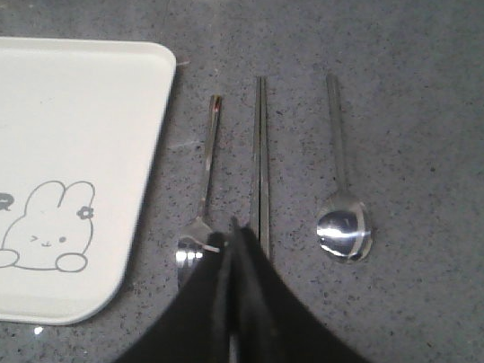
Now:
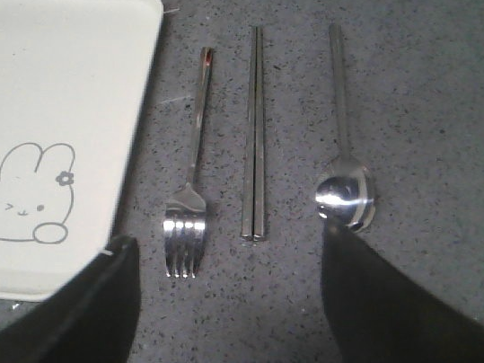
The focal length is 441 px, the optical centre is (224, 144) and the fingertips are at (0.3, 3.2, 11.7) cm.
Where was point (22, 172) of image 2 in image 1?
[46, 207]
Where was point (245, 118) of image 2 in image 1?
[251, 157]
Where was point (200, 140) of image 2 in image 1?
[210, 177]
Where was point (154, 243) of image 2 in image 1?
[168, 272]
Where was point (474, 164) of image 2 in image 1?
[464, 199]
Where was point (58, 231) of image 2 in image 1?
[79, 260]
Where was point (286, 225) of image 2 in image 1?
[289, 255]
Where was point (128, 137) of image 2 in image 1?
[144, 176]
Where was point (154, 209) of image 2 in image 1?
[167, 241]
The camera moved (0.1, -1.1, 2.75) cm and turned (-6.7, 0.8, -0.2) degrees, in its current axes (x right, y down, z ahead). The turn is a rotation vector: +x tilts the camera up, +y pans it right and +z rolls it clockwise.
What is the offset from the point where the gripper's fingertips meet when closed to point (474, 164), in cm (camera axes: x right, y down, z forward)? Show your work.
In image 1: (464, 199)
Lens distortion: small
Without the rotation = (464, 199) rotated by (6.7, -0.8, 0.2) degrees = (454, 148)
Parallax in x = 454 − 474 = -20 px
Pixels from centre = 454 − 224 = 230 px
Depth = (focal length × move right − pixels from centre × move ahead) ÷ parallax = (441 × 0.1 − 230 × 2.75) ÷ (-20) = (44.1 − 632.5) ÷ (-20) = -588.4 ÷ (-20) = 29.4 cm
Right of the camera ≈ 16.5 cm
Down from the camera ≈ 1.4 cm
From the fingertips = (right, down, depth) − fingertips = (16.5, 1.4, 29.4) − (0.3, 3.2, 11.7) = (16.2, -1.8, 17.7) cm
Is that point where the fingertips would close? no
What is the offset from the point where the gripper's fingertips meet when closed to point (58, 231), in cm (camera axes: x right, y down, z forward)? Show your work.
In image 1: (79, 260)
Lens distortion: small
Without the rotation = (79, 260) rotated by (6.7, -0.8, 0.2) degrees = (75, 206)
Parallax in y = 206 − 231 = -25 px
Pixels from centre = 206 − 144 = 62 px
Depth = (focal length × move down − pixels from centre × move ahead) ÷ parallax = (441 × (-1.1) − 62 × 2.75) ÷ (-25) = (-485.1 − 170.5) ÷ (-25) = -655.6 ÷ (-25) = 26.2 cm
Right of the camera = (x − centre x) × depth ÷ focal length = (58 − 224) × 26.2 ÷ 441 = -9.9 cm
Down from the camera = (y − centre y) × depth ÷ focal length = (231 − 144) × 26.2 ÷ 441 = 5.2 cm
From the fingertips = (right, down, depth) − fingertips = (-9.9, 5.2, 26.2) − (0.3, 3.2, 11.7) = (-10.2, 2.0, 14.5) cm
Is that point where the fingertips would close? no
